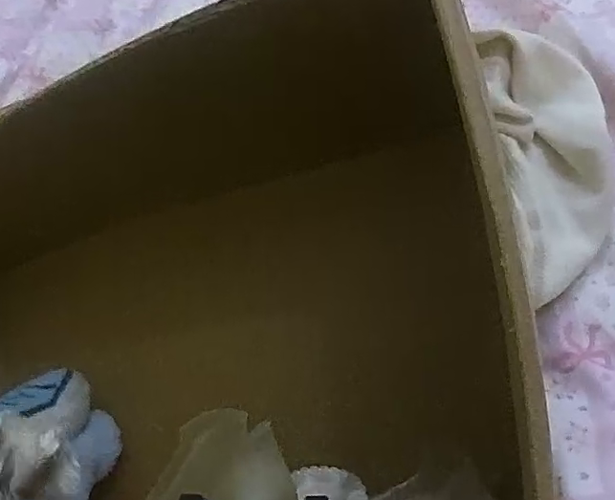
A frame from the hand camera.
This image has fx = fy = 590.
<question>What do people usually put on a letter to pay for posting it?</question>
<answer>A postage stamp</answer>
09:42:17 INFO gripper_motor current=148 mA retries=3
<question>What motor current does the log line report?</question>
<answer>The log line reports a motor current of 148 mA.</answer>
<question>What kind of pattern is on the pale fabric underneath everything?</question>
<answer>A pink floral-style print</answer>
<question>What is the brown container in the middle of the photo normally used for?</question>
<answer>It is normally used for holding, storing or carrying things.</answer>
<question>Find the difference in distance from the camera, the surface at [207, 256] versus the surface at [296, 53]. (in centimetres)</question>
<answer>by 8.5 cm</answer>
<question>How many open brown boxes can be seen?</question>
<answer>One</answer>
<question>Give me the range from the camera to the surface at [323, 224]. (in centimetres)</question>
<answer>23.3 cm or so.</answer>
